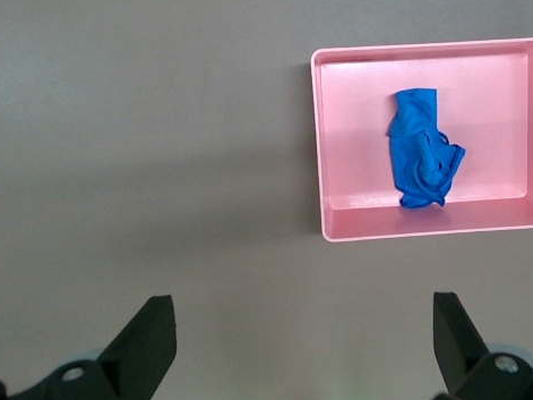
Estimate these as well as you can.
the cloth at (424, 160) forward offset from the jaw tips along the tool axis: 40.7cm
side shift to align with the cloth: 13.4cm to the right
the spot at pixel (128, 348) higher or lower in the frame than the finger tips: lower
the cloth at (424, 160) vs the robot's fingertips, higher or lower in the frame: higher
